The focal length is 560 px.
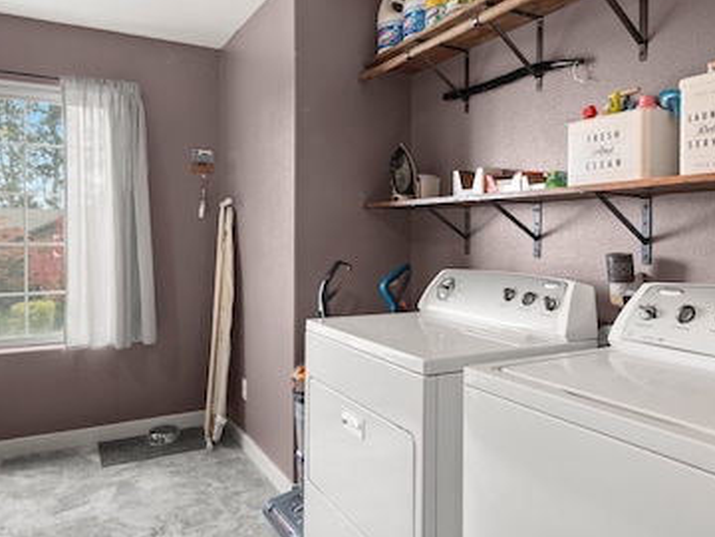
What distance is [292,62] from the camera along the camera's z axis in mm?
2484

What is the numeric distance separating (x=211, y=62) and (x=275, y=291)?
5.63 feet

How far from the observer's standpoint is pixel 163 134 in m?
3.38

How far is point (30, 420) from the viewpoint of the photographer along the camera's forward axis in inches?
123

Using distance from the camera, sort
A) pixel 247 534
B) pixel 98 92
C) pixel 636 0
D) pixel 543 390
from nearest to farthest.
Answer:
pixel 543 390 < pixel 636 0 < pixel 247 534 < pixel 98 92

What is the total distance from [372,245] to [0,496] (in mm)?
2130

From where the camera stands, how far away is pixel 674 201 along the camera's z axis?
167 centimetres

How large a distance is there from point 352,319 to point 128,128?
2.03 meters

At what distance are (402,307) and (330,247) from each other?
1.41 ft

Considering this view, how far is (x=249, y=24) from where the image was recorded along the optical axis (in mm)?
3036

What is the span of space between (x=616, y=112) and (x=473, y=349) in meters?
0.78

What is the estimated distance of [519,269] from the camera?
2.19 metres

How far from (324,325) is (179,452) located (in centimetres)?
176

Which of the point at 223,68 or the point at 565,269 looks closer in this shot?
the point at 565,269

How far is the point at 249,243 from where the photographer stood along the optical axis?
3119 mm

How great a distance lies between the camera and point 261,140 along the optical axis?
2.87m

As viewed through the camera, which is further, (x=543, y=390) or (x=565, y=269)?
(x=565, y=269)

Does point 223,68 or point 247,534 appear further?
point 223,68

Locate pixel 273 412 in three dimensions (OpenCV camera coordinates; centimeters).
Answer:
(-43, 72, 282)

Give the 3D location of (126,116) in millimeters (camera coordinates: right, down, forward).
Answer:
(-1354, -891, 3179)

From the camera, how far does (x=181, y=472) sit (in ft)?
9.58

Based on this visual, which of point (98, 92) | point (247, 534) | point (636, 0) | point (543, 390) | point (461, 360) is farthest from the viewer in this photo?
point (98, 92)

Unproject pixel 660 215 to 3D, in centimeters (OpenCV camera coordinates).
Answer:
(91, -16, 170)
